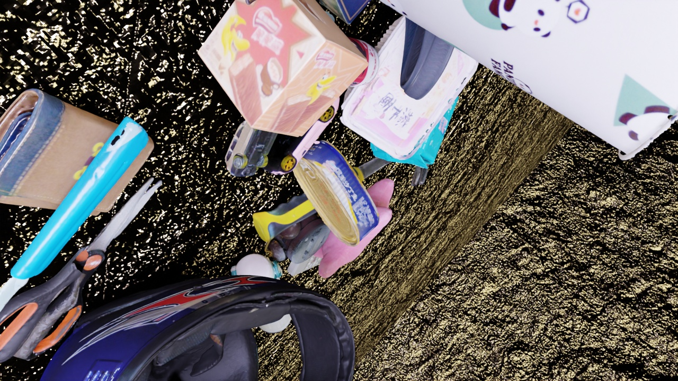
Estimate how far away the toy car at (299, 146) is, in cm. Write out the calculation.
Edge pixels: (338, 98), (276, 174)
True size ≈ 11.3 cm
Size in the image = √((338 − 276)² + (174 − 98)²) = 98 px
Focal length ≈ 490 px
Distance = focal length × true size / size in the image = 490 × 11.3 / 98 = 56.5 cm
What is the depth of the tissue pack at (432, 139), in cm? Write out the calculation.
Edge pixels: (370, 147), (458, 100)
True size ≈ 14.7 cm
Size in the image = √((458 − 370)² + (147 − 100)²) = 100 px
Distance = focal length × true size / size in the image = 490 × 14.7 / 100 = 72.0 cm
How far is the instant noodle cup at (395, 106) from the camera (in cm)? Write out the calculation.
Edge pixels: (440, 38), (371, 143)
True size ≈ 16.4 cm
Size in the image = √((440 − 371)² + (143 − 38)²) = 126 px
Distance = focal length × true size / size in the image = 490 × 16.4 / 126 = 63.8 cm
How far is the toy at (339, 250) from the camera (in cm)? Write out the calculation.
Edge pixels: (393, 187), (319, 275)
True size ≈ 19.8 cm
Size in the image = √((393 − 319)² + (275 − 187)²) = 115 px
Distance = focal length × true size / size in the image = 490 × 19.8 / 115 = 84.4 cm
